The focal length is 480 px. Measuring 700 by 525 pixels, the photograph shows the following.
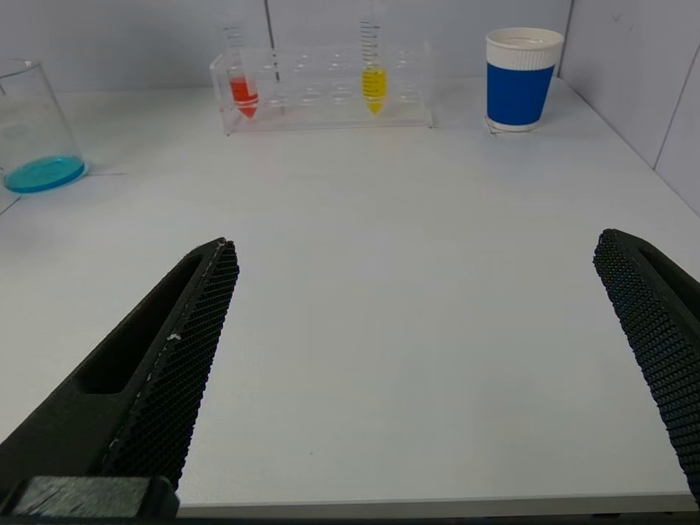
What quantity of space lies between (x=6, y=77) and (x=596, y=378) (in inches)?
19.08

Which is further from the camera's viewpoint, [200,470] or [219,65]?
[219,65]

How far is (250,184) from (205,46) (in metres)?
0.327

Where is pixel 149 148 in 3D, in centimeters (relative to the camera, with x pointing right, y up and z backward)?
(-21.6, 12.3, -52.7)

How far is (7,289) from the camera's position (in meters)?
0.344

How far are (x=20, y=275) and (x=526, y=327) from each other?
355 mm

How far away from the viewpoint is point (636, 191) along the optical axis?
39.6cm

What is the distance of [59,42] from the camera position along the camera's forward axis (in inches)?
26.28

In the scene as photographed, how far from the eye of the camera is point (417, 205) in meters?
0.398

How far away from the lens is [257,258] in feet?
1.161

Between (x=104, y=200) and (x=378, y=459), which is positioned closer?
(x=378, y=459)

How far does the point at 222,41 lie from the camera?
2.150 feet

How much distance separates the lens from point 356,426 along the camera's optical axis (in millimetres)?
234

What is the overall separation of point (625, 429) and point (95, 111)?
0.679 meters

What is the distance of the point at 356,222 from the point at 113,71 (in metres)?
0.513

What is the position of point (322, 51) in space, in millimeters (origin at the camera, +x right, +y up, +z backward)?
(-36, 289, -655)

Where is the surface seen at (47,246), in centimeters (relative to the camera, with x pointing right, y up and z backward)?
(-23.6, 1.2, -38.5)

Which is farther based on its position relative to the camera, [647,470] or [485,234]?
[485,234]

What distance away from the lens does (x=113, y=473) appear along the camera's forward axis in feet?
0.229

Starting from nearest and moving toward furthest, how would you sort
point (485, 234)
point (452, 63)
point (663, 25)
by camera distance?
1. point (485, 234)
2. point (663, 25)
3. point (452, 63)

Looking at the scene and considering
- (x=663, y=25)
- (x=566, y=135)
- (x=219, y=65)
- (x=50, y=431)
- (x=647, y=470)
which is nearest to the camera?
(x=50, y=431)

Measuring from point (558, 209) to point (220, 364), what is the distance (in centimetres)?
28.6

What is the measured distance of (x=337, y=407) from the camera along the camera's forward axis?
0.244m
